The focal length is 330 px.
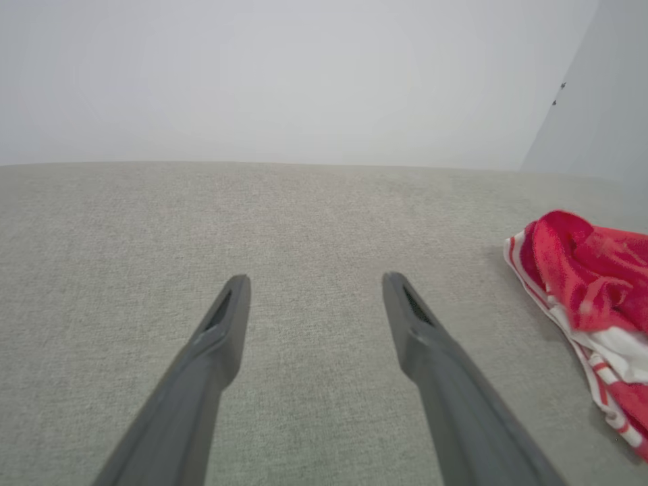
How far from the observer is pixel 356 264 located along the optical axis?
27.8cm

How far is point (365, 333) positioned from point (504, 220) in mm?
234

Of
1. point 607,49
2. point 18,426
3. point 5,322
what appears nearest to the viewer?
point 18,426

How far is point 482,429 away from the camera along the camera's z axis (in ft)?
0.195

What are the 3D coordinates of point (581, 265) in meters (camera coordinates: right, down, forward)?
(0.188, 0.016, 0.243)

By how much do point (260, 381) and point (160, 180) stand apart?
27.3 centimetres

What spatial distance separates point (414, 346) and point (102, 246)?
0.904 ft

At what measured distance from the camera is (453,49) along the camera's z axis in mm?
580

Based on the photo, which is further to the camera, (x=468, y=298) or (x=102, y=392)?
(x=468, y=298)

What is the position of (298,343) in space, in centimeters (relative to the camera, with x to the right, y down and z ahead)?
(-1.6, 6.4, 21.5)

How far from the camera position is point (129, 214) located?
0.999ft

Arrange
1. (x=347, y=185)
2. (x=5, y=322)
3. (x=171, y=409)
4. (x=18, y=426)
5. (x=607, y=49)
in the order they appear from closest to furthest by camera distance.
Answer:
(x=171, y=409), (x=18, y=426), (x=5, y=322), (x=347, y=185), (x=607, y=49)

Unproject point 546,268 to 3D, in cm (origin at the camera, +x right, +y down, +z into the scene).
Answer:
(16.8, 1.9, 25.3)

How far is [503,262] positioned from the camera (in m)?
0.305

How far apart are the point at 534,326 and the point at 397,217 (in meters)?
0.153

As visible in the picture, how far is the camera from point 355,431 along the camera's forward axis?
18.2cm

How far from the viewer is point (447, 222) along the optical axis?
34.7 cm

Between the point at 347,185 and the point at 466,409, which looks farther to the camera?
the point at 347,185

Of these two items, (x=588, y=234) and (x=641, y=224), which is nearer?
(x=588, y=234)

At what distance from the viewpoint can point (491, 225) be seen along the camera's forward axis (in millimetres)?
353

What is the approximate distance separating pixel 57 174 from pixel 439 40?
604 mm

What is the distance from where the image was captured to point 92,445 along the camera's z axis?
0.161m

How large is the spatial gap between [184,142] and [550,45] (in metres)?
0.709
